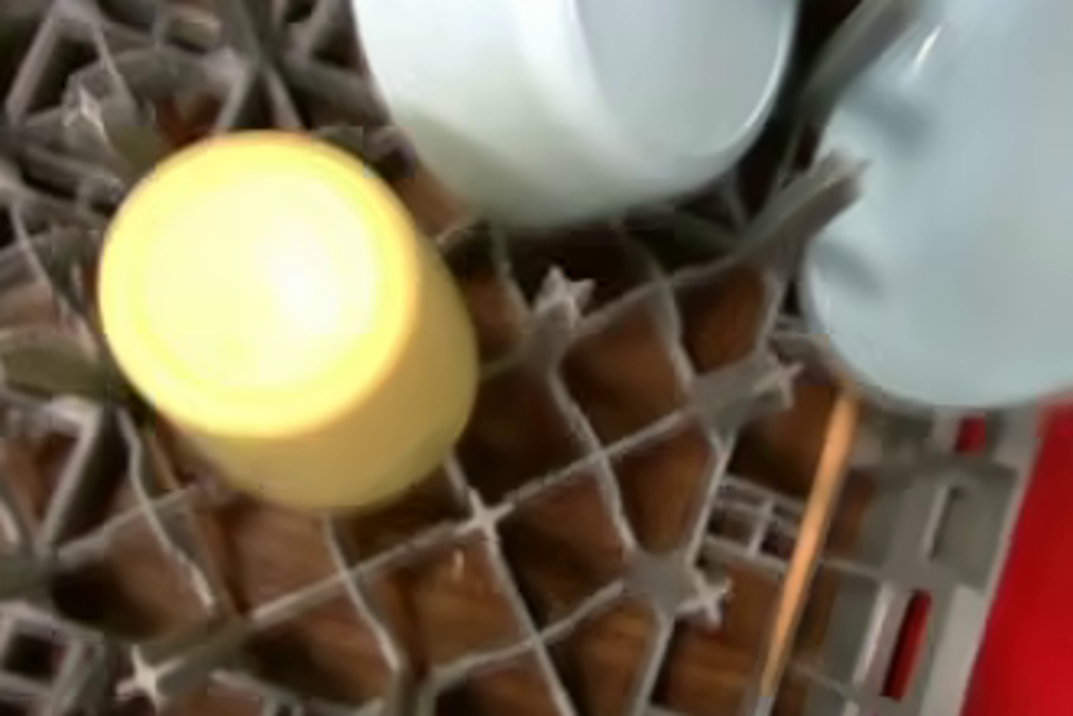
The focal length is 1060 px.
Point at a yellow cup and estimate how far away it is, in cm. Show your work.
Location: (286, 319)
Edges: (161, 413), (417, 231)
Apparent size = sqrt((417 - 161)**2 + (413 - 231)**2) = 314 px
Real size ~ 5.5 cm
Distance = focal length * real size / apparent size = 1060 * 5.5 / 314 = 18.6 cm
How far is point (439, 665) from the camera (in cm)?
30.4
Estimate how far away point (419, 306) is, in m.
0.196
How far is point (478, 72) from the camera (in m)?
0.219
